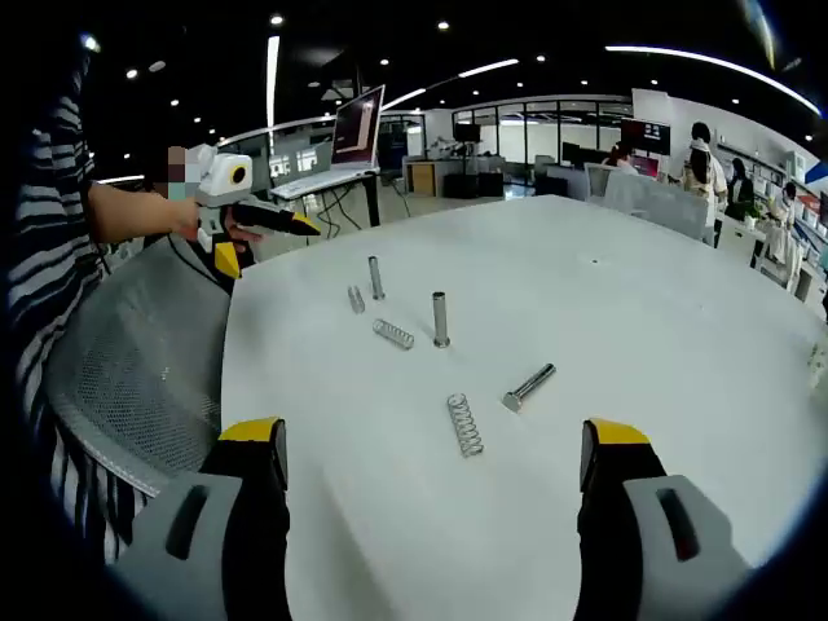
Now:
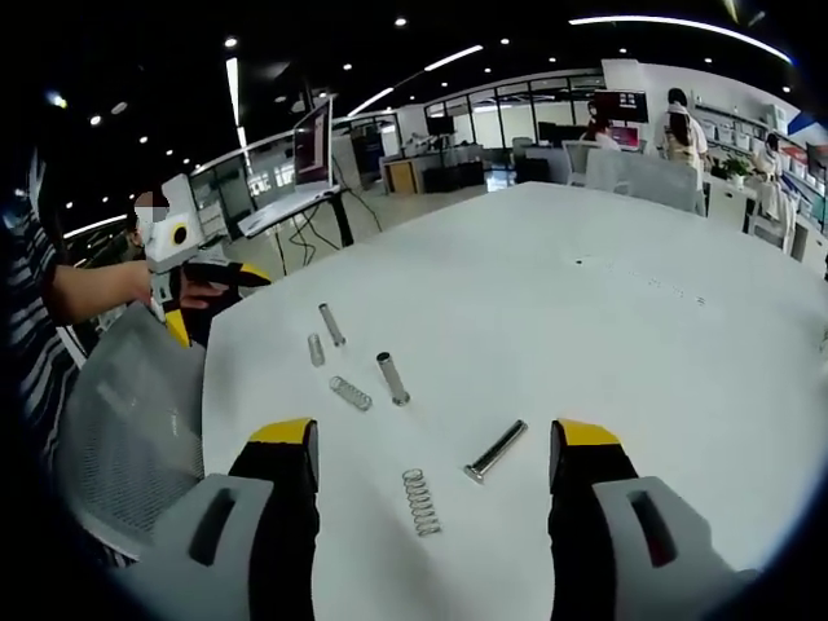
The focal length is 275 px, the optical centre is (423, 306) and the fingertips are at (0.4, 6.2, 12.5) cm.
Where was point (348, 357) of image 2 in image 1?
[388, 308]
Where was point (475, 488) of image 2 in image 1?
[512, 416]
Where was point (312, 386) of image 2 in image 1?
[353, 328]
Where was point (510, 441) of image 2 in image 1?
[543, 379]
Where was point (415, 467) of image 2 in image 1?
[459, 393]
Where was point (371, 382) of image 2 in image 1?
[413, 327]
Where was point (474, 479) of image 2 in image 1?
[511, 408]
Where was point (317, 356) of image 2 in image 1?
[358, 304]
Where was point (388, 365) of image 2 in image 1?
[441, 303]
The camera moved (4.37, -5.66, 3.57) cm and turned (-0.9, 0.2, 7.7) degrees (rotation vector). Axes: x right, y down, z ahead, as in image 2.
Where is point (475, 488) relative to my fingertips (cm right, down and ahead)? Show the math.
In image 1: (512, 416)
Lens distortion: too large to triangulate
Depth ≈ 16.0 cm
Right of the camera ≈ 3.6 cm
Down from the camera ≈ 12.8 cm
From the fingertips = (right, down, depth) − fingertips = (3.6, 12.8, 16.0) − (0.4, 6.2, 12.5) = (3.2, 6.6, 3.5) cm
Would the fingertips close on that exact spot? no
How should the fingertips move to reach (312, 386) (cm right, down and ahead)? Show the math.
In image 1: (353, 328)
Lens distortion: too large to triangulate
Depth ≈ 27.9 cm
Right of the camera ≈ -12.4 cm
Down from the camera ≈ 8.9 cm
From the fingertips = (right, down, depth) − fingertips = (-12.4, 8.9, 27.9) − (0.4, 6.2, 12.5) = (-12.8, 2.7, 15.4) cm
Would the fingertips close on that exact spot? no
